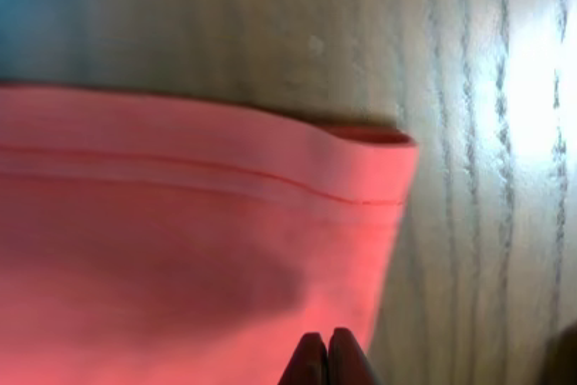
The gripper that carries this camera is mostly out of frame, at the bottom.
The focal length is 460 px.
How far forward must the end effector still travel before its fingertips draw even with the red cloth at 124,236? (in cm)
Approx. 1.9 cm

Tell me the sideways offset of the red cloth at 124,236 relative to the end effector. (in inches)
Left 1.8 in

